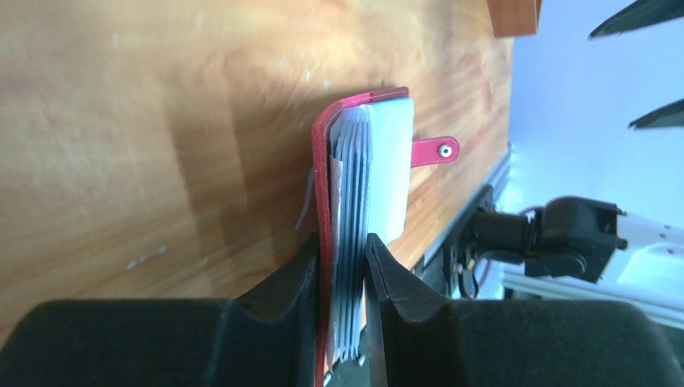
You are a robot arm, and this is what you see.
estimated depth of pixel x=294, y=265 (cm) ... 10.6
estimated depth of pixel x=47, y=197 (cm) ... 8.6
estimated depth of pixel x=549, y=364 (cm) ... 3.0
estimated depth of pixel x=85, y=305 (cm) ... 3.4
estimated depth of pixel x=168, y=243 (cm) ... 11.3
